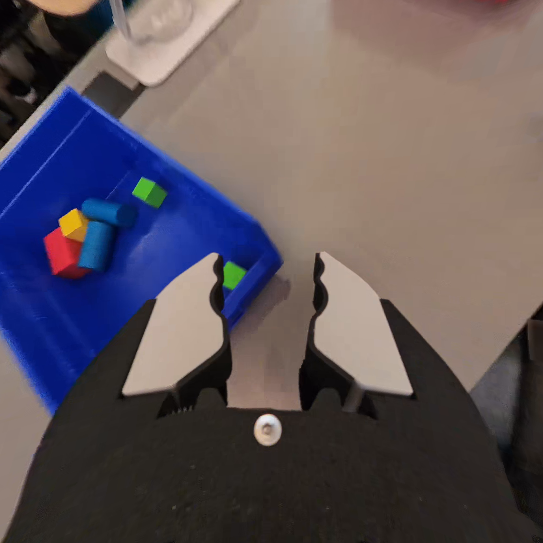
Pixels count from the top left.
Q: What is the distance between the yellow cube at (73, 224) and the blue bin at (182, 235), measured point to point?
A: Around 0.143 m, point to point.
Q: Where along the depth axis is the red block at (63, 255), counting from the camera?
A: That's 0.292 m.
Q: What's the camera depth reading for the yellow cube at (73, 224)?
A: About 0.298 m from the camera.
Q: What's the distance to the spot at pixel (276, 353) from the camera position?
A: Its depth is about 0.245 m.
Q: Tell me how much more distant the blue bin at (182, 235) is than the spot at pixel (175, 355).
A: 0.229 m, approximately.
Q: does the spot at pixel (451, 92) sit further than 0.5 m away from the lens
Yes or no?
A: no
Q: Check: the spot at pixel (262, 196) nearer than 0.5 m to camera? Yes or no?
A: yes
